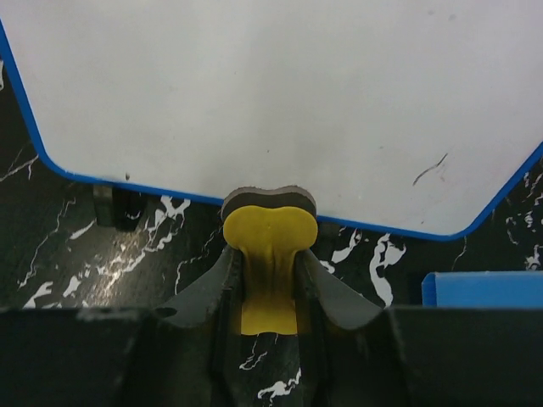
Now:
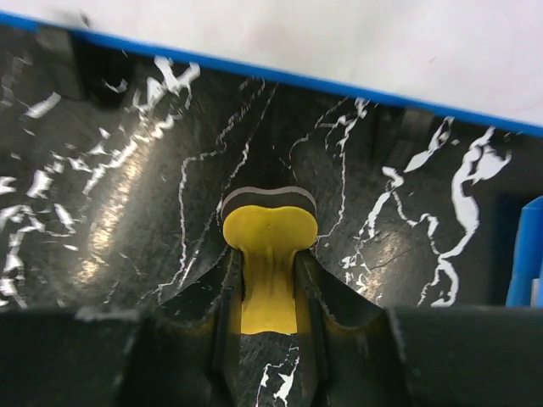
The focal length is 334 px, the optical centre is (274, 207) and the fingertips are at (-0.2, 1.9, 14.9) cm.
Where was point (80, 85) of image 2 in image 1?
[112, 217]
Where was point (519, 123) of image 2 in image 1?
[403, 230]
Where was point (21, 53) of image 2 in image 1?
[73, 198]
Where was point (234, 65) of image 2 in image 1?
[214, 199]
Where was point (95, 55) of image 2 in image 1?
[121, 197]
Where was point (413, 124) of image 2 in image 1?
[330, 232]
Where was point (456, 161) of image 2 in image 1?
[369, 253]
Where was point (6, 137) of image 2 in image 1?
[53, 254]
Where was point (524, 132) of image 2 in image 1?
[408, 235]
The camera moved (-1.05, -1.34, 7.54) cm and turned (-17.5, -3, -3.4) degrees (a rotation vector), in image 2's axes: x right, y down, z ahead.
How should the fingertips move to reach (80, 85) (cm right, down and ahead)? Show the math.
In image 1: (112, 217)
Lens distortion: small
Without the rotation = (112, 217) rotated by (17.5, 3, 3.4) degrees = (130, 104)
Parallax in x = 130 - 80 = 50 px
Pixels from centre = 130 - 274 = -144 px
Depth = (focal length * move right - pixels from centre * move ahead) / parallax = (334 * (-1.05) - (-144) * 7.54) / 50 = (-350.7 - (-1085.76)) / 50 = 735.06 / 50 = 14.7 cm
Right of the camera ≈ -8.7 cm
Down from the camera ≈ -5.5 cm
From the fingertips = (right, down, depth) - fingertips = (-8.7, -5.5, 14.7) - (-0.2, 1.9, 14.9) = (-8.5, -7.4, -0.2) cm
Is that point where the fingertips would close? no
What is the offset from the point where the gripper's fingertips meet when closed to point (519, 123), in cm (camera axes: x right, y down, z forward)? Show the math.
In image 1: (403, 230)
Lens distortion: small
Without the rotation = (403, 230) rotated by (17.5, 3, 3.4) degrees = (428, 134)
Parallax in x = 428 - 519 = -91 px
Pixels from centre = 428 - 274 = 154 px
Depth = (focal length * move right - pixels from centre * move ahead) / parallax = (334 * (-1.05) - 154 * 7.54) / (-91) = (-350.7 - 1161.16) / (-91) = -1511.86 / (-91) = 16.6 cm
Right of the camera ≈ 12.4 cm
Down from the camera ≈ -4.2 cm
From the fingertips = (right, down, depth) - fingertips = (12.4, -4.2, 16.6) - (-0.2, 1.9, 14.9) = (12.6, -6.1, 1.7) cm
Is that point where the fingertips would close? no
